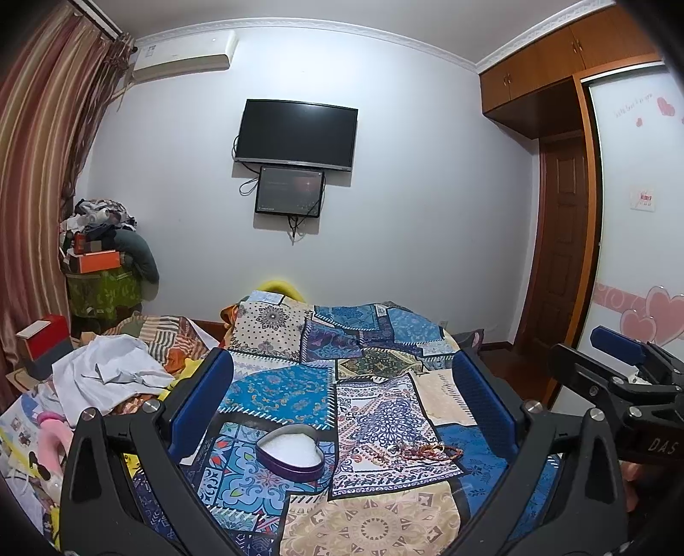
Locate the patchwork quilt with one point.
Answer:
(372,525)

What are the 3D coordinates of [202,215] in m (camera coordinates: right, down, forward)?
(-0.916, -0.395, 1.511)

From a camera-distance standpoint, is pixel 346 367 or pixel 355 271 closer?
pixel 346 367

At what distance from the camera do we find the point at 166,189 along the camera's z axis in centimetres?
142.5

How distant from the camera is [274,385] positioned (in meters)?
0.50

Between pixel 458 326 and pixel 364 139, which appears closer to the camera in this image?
pixel 364 139

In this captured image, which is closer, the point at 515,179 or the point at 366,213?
the point at 366,213

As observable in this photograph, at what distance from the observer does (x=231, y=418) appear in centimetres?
37.4

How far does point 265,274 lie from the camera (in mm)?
1661

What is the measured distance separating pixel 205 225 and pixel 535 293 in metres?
2.65

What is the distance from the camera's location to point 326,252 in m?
1.70

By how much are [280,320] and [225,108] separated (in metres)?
1.52

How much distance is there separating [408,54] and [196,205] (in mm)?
1983

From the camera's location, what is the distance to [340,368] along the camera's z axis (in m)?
0.65

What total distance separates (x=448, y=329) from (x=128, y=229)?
2.47 metres

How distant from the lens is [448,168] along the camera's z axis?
1723 millimetres

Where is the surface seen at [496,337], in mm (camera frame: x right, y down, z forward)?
(1446, 577, 2121)

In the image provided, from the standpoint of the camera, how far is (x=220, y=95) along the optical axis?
1363 millimetres

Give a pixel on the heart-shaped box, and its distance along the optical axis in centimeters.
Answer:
(291,455), 30.9 centimeters
